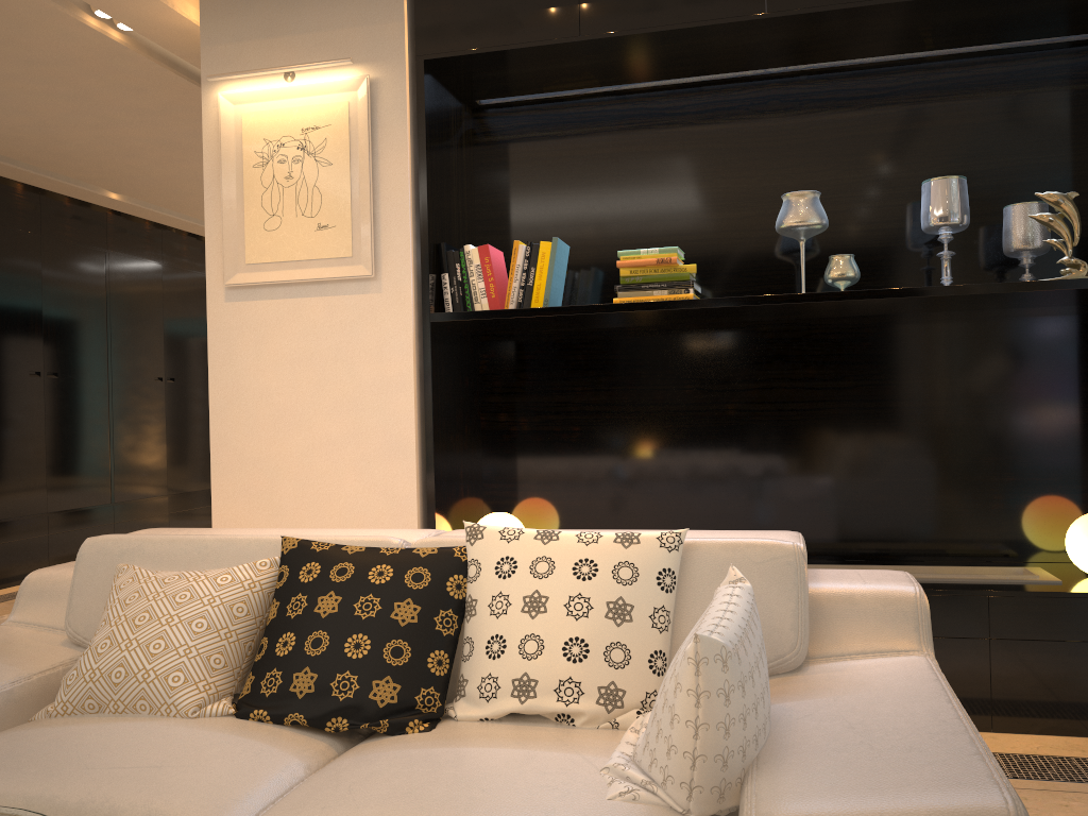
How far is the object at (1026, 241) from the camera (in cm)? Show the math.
Opposite edges: (1023, 202), (1027, 281)
Actual span ≈ 27.4 cm
Span in the image = √((1027 - 1023)² + (281 - 202)²) = 79 px
Focal length ≈ 940 px
Depth = focal length · actual span / span in the image = 940 · 27.4 / 79 = 326.0 cm
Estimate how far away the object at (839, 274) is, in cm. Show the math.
Opposite edges: (842, 254), (842, 291)
Actual span ≈ 12.9 cm
Span in the image = 291 - 254 = 37 px
Depth = focal length · actual span / span in the image = 940 · 12.9 / 37 = 327.7 cm
